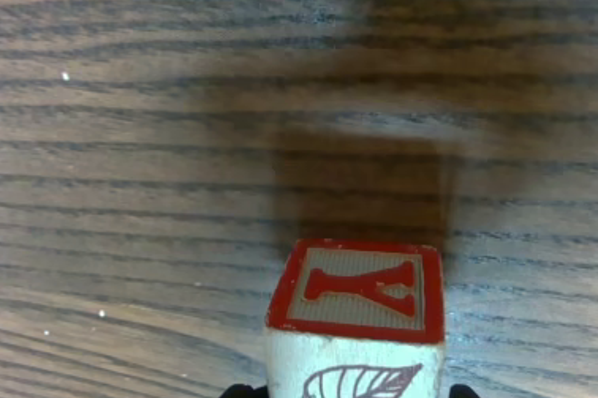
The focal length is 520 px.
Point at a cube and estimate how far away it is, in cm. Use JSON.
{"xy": [355, 324], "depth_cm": 8.5}
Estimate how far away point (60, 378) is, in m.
0.142
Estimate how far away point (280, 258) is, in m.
0.112
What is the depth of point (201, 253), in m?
0.114
